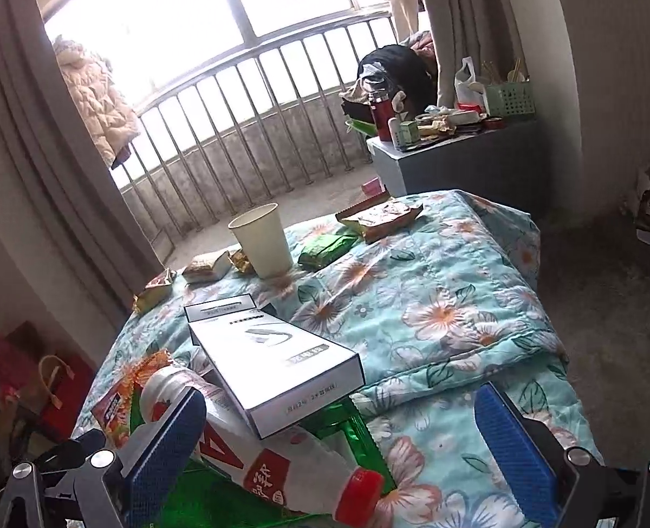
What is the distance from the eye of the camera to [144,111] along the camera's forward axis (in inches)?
74.75

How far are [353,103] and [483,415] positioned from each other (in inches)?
69.70

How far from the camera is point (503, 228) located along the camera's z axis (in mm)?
491

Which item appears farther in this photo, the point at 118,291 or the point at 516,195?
the point at 118,291

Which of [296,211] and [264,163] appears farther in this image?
[264,163]

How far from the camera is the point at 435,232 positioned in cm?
39.2

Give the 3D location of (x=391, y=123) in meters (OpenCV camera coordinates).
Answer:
(0.209, -0.457, 0.991)

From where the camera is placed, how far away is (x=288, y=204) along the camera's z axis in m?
2.162

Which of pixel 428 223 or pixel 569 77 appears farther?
pixel 569 77

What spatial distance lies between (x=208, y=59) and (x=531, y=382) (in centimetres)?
243.0

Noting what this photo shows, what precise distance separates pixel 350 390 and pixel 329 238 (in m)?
0.278

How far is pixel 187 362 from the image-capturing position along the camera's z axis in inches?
13.92

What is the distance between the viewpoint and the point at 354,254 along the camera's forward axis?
40.4 cm

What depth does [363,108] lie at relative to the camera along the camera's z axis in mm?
1588

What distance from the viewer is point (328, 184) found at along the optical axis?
2.197 metres

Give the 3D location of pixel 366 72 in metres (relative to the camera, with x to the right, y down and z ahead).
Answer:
(0.191, -0.930, 1.413)

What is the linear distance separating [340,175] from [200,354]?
2069 mm
